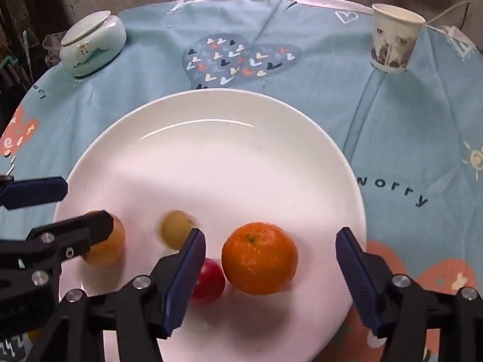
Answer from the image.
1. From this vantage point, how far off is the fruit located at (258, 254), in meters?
~0.134m.
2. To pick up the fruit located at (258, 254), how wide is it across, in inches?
~1.8in.
